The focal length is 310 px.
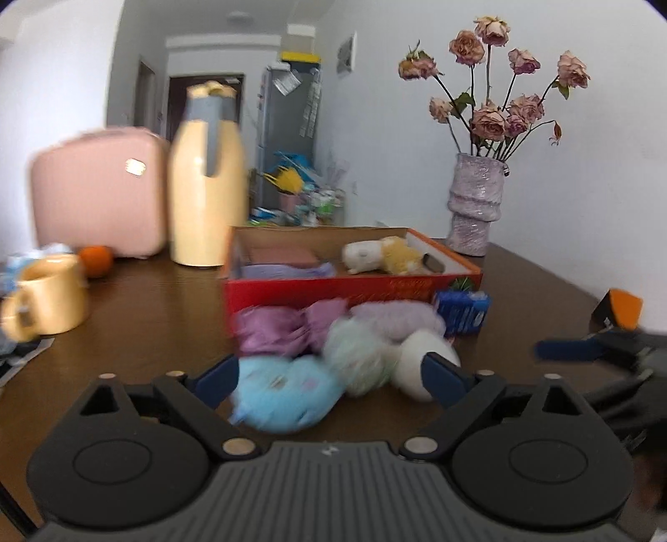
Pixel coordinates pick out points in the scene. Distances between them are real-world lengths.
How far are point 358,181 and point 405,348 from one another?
1835 mm

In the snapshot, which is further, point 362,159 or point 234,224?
point 362,159

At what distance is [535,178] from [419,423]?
772mm

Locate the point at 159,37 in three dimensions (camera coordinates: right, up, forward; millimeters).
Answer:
(-2228, 3137, 2634)

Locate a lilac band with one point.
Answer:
(396,319)

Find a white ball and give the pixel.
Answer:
[417,363]

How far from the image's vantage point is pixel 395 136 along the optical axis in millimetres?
1459

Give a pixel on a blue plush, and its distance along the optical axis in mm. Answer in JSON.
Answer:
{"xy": [284, 396], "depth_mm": 209}

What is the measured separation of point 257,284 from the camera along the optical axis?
30.5 centimetres

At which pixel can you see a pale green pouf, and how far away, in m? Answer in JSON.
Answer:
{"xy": [359, 355], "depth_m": 0.240}

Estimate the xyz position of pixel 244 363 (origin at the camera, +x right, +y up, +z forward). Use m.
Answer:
(-0.071, -0.068, 0.240)

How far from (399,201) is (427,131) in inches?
15.47

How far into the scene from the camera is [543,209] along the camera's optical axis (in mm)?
678

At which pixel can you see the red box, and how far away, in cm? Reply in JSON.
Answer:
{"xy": [354, 288], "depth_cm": 33.6}

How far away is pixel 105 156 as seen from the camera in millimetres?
402

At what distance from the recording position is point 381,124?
1585 mm

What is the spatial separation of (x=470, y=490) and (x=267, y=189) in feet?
10.477

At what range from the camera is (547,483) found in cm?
3.9

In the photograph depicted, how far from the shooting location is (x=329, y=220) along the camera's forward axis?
2.213 metres

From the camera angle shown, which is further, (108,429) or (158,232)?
(158,232)

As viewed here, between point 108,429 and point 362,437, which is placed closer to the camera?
point 108,429

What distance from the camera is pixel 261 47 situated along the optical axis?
3586mm
